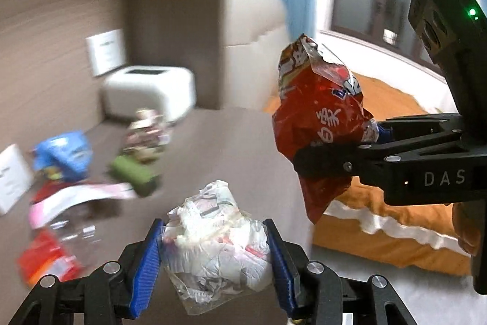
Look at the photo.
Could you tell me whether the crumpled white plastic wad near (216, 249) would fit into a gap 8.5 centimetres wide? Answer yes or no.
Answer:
yes
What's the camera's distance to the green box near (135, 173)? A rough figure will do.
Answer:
The depth is 29 centimetres.
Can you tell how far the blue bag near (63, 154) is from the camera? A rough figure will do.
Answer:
About 26 centimetres.
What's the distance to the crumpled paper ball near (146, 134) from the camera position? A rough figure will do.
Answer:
Depth: 33 centimetres.
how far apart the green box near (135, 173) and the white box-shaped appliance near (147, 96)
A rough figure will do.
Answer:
Around 16 centimetres.
